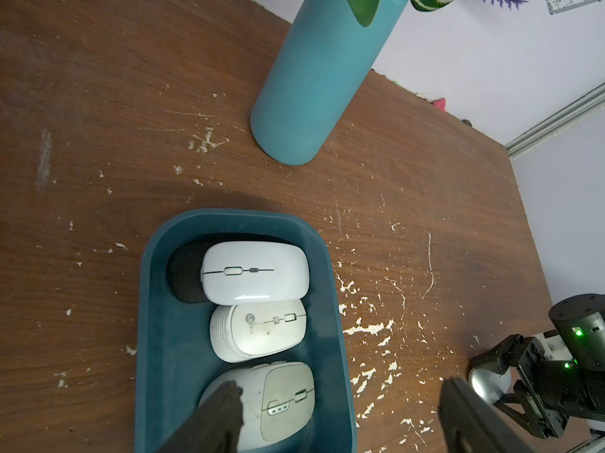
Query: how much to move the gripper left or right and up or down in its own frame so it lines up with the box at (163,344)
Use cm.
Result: Aligning the claw with the box at (163,344) in the gripper's frame takes 15.0 cm left and 9.5 cm down.
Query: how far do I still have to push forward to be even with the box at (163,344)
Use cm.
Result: The fingertips would come level with the box at (163,344) after a forward move of 11.0 cm.
